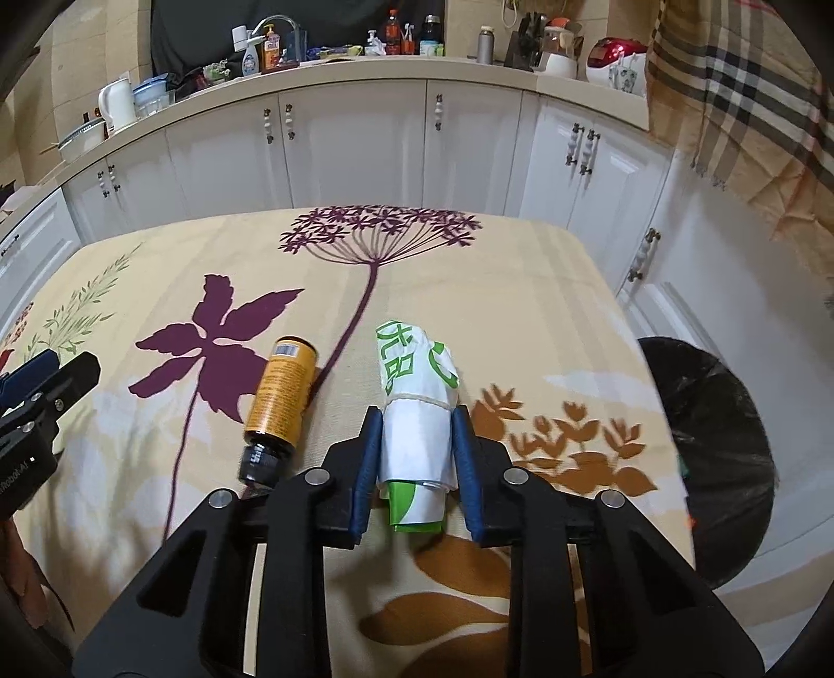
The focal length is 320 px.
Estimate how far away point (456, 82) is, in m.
0.712
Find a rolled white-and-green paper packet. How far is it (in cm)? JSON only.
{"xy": [417, 412], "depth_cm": 11.1}
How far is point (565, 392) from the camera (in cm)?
15.2
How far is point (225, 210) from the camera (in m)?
0.919
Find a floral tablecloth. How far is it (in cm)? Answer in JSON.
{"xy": [521, 291], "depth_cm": 20.6}
